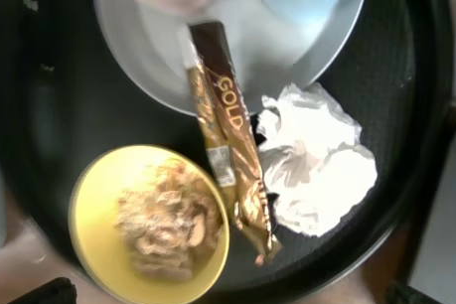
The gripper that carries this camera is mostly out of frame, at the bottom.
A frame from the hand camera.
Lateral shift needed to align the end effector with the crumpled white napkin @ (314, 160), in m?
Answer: 0.054 metres to the right
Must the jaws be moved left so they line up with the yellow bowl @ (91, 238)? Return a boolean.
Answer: true
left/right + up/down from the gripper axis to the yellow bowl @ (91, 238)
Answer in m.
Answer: 0.109 metres to the left, 0.080 metres down
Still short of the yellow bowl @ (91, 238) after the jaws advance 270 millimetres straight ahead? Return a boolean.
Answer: false
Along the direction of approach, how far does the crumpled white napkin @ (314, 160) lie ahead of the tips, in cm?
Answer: about 11.5 centimetres
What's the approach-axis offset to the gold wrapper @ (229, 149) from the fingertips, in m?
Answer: about 0.137 metres
